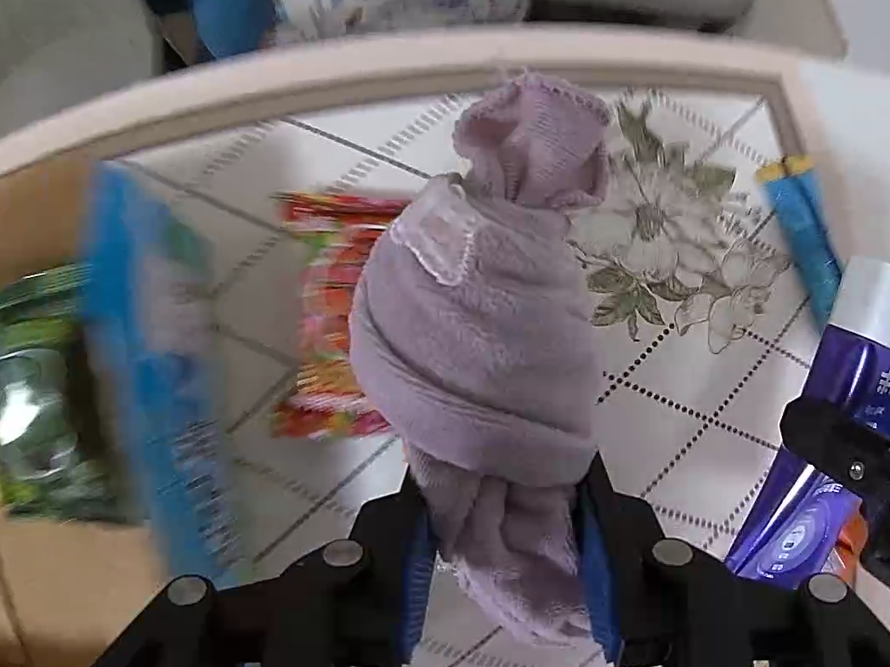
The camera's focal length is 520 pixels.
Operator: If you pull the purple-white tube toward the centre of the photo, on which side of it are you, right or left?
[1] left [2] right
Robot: 1
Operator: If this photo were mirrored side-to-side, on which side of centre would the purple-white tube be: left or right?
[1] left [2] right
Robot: 1
